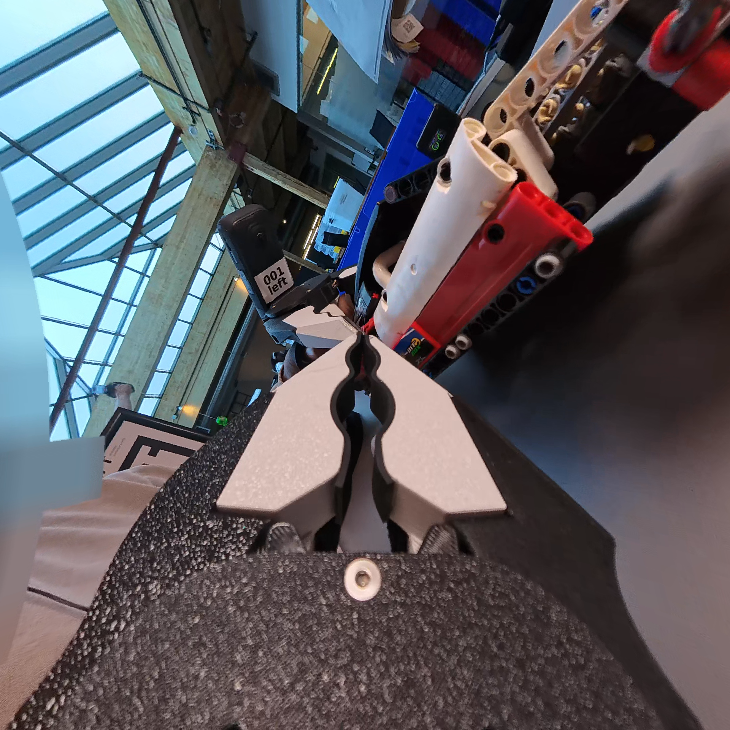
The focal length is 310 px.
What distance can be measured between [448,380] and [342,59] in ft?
19.709

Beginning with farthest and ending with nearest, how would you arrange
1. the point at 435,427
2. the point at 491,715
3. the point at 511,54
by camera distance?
the point at 511,54 → the point at 435,427 → the point at 491,715

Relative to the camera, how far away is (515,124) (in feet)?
0.305

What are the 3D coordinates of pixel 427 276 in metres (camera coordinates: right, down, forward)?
(0.024, -0.034, 0.119)

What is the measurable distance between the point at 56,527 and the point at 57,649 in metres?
0.122

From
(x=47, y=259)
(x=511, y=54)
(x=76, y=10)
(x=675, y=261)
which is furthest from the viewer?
(x=47, y=259)

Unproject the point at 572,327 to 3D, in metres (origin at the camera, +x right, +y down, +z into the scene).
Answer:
(0.103, -0.019, 0.151)

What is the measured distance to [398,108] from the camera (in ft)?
15.755

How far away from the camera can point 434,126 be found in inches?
22.06

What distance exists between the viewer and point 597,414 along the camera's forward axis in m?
0.123

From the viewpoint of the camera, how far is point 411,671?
0.133 feet

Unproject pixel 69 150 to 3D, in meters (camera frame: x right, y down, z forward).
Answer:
(-4.170, -3.023, 4.314)

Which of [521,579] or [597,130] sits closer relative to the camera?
[521,579]

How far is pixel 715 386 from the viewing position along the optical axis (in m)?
0.093

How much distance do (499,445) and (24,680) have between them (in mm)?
303

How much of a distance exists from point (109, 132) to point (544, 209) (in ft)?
22.478

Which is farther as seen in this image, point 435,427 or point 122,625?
point 435,427

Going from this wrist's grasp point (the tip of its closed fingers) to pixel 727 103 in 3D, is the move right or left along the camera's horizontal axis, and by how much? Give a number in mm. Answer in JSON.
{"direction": "right", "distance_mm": 145}

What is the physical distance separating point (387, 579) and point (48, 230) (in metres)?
7.113

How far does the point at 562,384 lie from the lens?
0.473 ft

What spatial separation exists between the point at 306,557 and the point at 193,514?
0.027 metres

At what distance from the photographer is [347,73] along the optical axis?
4.502 meters

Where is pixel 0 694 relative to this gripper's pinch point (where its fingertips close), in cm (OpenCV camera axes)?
(-20.1, 19.6, 1.6)

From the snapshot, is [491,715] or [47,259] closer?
[491,715]

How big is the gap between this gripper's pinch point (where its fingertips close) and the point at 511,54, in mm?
521

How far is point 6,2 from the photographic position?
9.822 ft

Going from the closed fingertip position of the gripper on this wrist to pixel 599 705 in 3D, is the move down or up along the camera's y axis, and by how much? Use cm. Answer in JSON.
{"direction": "down", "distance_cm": 5.7}
